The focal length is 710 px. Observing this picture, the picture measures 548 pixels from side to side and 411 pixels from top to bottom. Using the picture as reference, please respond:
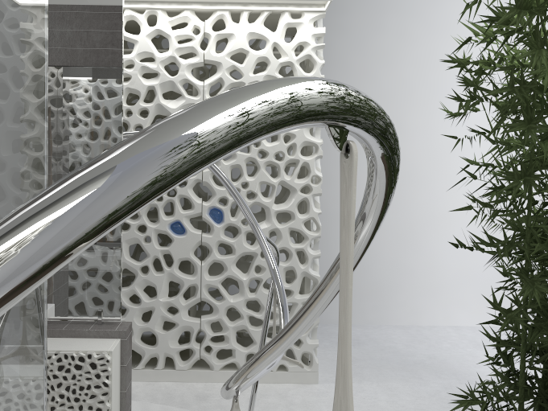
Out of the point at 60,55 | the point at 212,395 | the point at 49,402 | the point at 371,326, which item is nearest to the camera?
the point at 49,402

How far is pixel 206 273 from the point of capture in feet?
19.7

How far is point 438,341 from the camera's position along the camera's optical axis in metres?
7.66

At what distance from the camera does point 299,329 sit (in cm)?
221

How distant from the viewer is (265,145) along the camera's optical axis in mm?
5927

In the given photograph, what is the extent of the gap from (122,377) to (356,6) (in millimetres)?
5798

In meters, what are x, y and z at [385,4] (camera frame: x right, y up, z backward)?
(1.26, 2.29, -8.16)

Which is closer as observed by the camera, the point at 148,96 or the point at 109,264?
the point at 109,264

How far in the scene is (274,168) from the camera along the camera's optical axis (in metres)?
7.08

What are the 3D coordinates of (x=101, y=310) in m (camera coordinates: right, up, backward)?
(-0.90, -0.54, -3.68)

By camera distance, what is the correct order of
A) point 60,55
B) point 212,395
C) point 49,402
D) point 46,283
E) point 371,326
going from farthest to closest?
1. point 371,326
2. point 212,395
3. point 60,55
4. point 49,402
5. point 46,283

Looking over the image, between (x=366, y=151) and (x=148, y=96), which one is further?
(x=148, y=96)

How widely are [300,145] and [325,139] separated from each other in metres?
2.31

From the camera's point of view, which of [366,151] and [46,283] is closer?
[366,151]

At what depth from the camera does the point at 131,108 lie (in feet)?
19.2

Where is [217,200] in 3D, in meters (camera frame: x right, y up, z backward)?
(-0.47, 0.04, -5.95)

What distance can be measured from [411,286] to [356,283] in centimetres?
65

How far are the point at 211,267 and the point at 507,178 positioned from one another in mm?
4065

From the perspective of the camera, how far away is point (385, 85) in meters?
8.22

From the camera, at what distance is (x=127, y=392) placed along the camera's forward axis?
3.65m

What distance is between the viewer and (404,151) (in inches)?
326

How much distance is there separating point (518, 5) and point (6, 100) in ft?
6.18

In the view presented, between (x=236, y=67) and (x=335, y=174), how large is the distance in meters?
2.69
